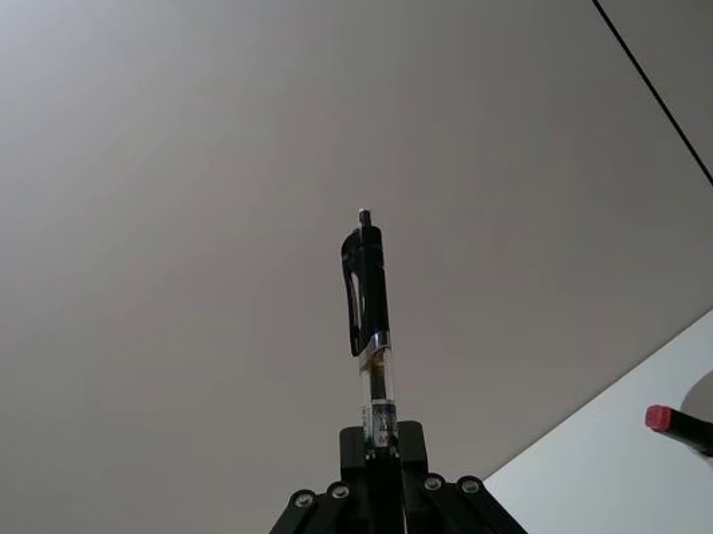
> Can you measure point (473, 438) to point (278, 130)? Measure in millimetres.
363
> If I'm looking through this camera, how far away is point (473, 438)? Measure in millimetres.
539
> Straight-line distance, point (658, 119) to point (531, 356)? Measure in millimetres.
261
> 300mm: is point (278, 130) farther than that from the camera?
Yep.
> Please tell me the depth of point (114, 301) as seen from the camera. Measure in millimetres.
501
> Less than 290mm between the lens and point (531, 356)?
Nope.
> From the viewpoint of this shot, is point (342, 217) under 300mm away?
Nope.
> What's the depth of point (657, 196) in this frame? Measure in millimetres.
513
